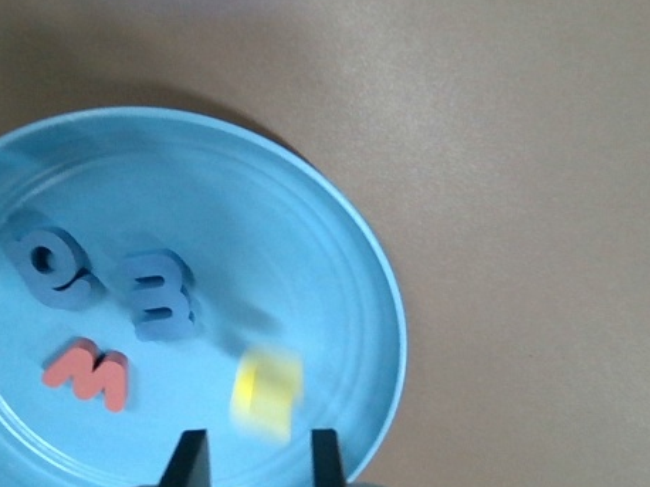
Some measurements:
measured depth of the surface at x=161, y=375: 22.7 cm
distance from the surface at x=161, y=375 to the surface at x=102, y=53: 12.8 cm
depth of the surface at x=304, y=311: 22.4 cm
the surface at x=212, y=328 camera depth: 22.2 cm
the surface at x=251, y=368 z distance from camera: 22.4 cm
depth to the surface at x=232, y=236: 21.1 cm
straight-line distance the surface at x=232, y=236 to the surface at x=304, y=311: 4.3 cm
line length the surface at x=251, y=368 to the surface at x=288, y=212: 6.7 cm
